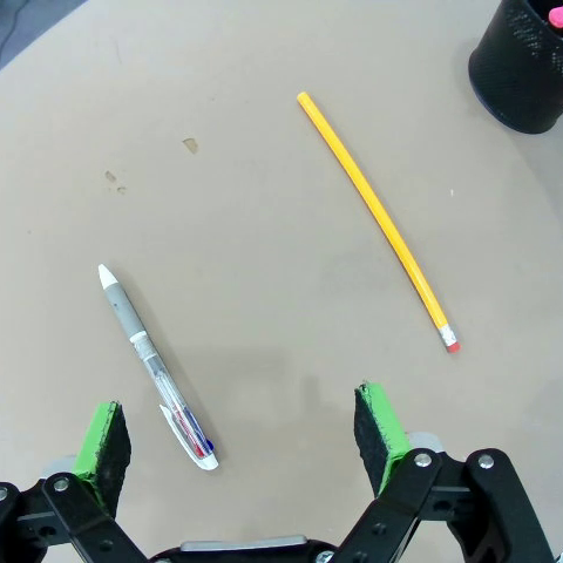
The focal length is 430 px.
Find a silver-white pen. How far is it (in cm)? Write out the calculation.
Pixel: (157, 367)
Edges: (98, 273), (210, 469)
Span in pixels = sqrt((210 - 98)^2 + (469 - 273)^2) = 226 px
Real span ≈ 13.9 cm
Depth = focal length * real span / span in pixels = 430 * 13.9 / 226 = 26.4 cm
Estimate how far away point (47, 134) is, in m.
0.291
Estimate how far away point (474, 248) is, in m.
0.231
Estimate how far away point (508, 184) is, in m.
0.231
